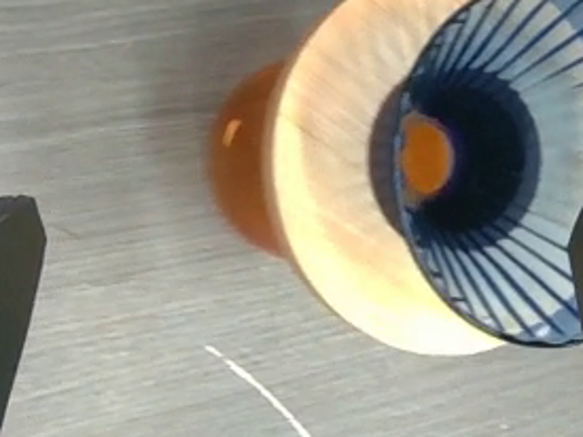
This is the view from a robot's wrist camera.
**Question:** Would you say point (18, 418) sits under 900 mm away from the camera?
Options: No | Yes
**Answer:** Yes

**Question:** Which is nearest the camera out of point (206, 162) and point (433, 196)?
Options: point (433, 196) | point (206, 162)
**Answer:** point (433, 196)

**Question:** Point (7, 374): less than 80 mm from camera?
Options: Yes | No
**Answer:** No

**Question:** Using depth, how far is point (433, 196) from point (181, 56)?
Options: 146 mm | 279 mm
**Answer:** 146 mm

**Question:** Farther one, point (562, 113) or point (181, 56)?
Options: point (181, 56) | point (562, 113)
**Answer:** point (181, 56)

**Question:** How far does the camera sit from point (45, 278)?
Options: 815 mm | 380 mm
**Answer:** 380 mm

